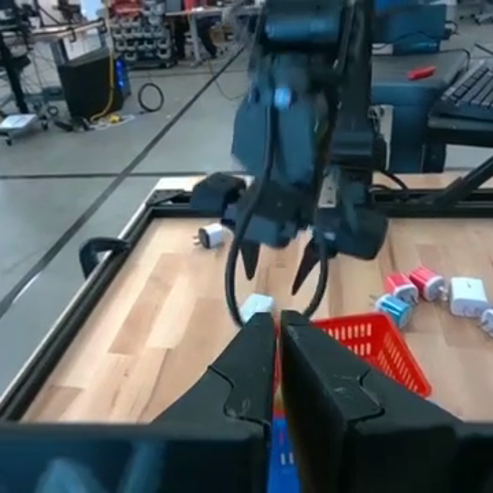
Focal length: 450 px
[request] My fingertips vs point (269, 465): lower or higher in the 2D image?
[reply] Higher.
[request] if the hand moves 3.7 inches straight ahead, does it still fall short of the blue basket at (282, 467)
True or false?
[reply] True.
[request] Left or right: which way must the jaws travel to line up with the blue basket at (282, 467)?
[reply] right
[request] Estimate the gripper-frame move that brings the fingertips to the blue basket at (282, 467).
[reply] 1.2 inches right, then 10.0 inches down, then 7.9 inches forward.
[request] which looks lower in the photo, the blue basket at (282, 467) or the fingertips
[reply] The blue basket at (282, 467).
